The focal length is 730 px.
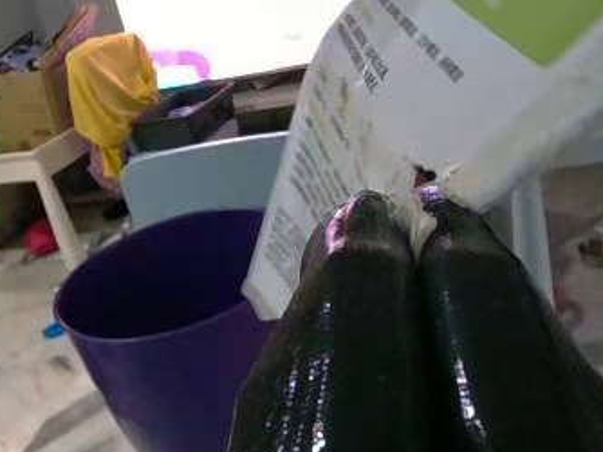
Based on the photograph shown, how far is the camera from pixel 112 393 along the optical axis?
75.7cm

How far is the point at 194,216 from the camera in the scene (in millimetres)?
909

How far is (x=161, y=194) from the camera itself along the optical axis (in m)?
1.029

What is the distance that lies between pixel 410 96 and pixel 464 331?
67 mm

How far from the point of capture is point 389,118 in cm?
13.1

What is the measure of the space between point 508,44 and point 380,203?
0.036 metres

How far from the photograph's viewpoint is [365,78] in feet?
0.472

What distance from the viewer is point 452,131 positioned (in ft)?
0.355

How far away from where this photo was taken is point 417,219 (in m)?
0.084

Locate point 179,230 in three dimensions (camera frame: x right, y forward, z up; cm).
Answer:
(-14.9, 91.1, -0.4)

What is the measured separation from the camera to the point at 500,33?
10.6 cm

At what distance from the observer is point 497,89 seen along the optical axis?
0.101m

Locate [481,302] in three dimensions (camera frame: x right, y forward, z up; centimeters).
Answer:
(1.7, 6.9, -0.7)

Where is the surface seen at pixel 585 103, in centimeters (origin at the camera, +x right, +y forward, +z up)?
(3.4, 8.5, 1.5)
